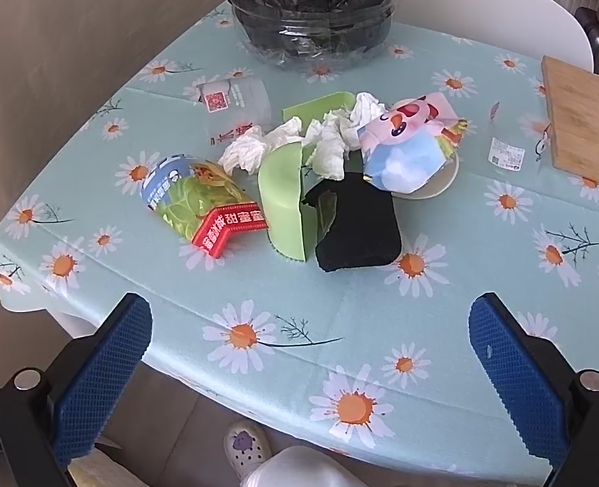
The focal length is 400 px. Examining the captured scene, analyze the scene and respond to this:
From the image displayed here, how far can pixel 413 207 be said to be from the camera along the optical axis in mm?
373

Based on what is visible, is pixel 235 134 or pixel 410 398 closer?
pixel 410 398

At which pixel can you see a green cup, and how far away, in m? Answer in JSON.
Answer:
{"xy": [286, 200], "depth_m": 0.287}

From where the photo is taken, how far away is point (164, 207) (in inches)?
13.94

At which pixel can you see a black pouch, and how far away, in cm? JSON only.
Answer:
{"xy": [361, 228], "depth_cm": 31.0}

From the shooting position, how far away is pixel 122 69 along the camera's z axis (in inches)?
28.73

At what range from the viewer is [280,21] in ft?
1.36

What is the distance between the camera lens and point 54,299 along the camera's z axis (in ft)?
1.21

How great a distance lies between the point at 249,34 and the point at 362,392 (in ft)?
1.53

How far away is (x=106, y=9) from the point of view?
612 millimetres

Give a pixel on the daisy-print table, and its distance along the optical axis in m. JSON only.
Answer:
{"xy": [438, 314], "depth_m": 0.314}

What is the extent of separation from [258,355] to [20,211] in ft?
1.11

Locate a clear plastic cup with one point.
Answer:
(233, 100)

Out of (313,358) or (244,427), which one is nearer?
(313,358)

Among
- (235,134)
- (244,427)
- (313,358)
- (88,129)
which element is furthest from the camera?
(244,427)

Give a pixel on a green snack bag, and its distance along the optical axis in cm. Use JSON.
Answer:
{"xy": [198, 202], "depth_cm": 33.2}

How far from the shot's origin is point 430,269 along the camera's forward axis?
0.34m

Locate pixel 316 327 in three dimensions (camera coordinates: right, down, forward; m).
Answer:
(0.013, 0.069, 0.316)

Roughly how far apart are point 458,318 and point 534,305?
77 millimetres

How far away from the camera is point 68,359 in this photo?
0.08 metres

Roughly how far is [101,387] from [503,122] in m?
0.50

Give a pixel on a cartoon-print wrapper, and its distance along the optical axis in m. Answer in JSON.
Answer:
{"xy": [406, 145], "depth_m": 0.298}

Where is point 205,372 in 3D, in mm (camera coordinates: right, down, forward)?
(-74, 105, 299)
